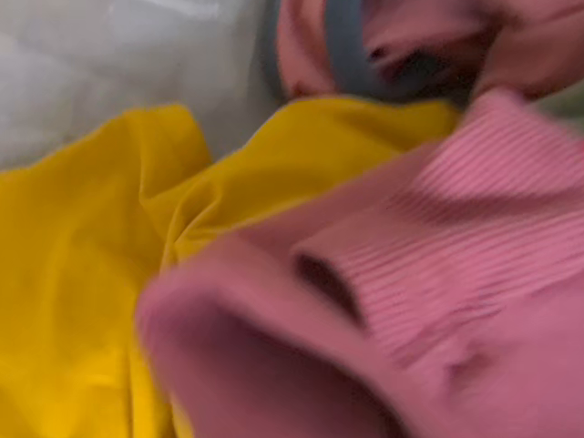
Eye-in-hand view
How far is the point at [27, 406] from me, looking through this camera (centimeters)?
Close to 22.0 cm.
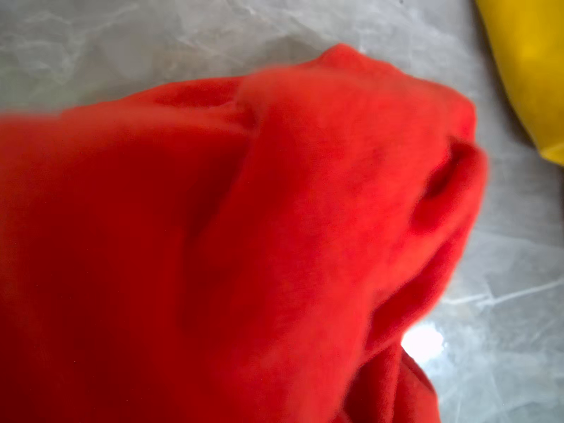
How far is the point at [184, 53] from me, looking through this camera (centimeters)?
Close to 9.9 cm.
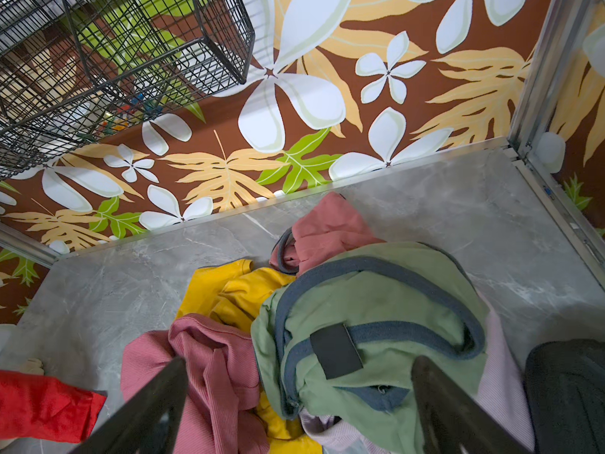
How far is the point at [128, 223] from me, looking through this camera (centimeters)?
Close to 65.6 cm.
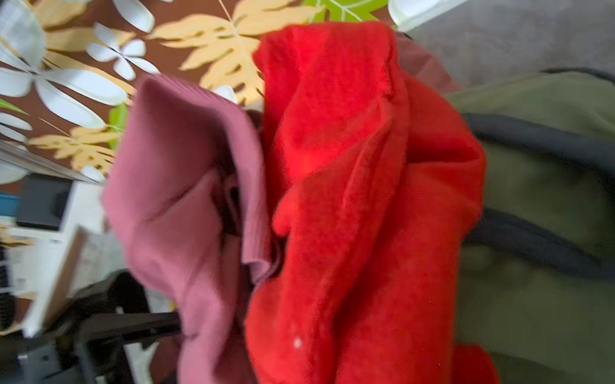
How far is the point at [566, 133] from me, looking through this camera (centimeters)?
Close to 11.1 cm.
